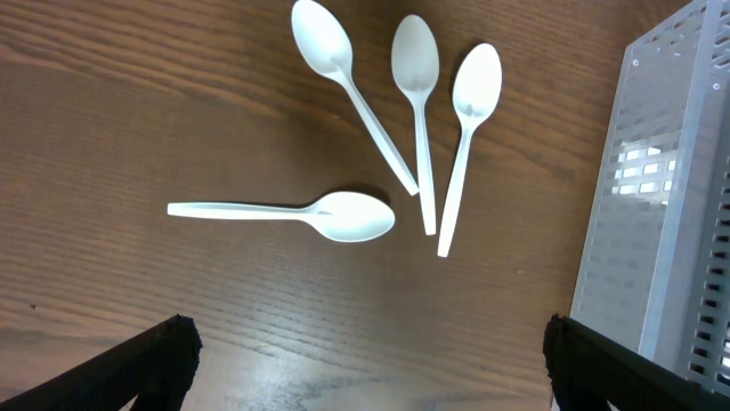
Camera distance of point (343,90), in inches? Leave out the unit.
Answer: 11.5
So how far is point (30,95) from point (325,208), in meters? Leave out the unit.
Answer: 0.230
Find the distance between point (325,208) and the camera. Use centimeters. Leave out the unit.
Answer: 28.1
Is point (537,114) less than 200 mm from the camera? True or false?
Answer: False
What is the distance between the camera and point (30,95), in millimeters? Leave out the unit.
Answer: 268
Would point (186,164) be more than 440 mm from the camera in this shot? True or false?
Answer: False
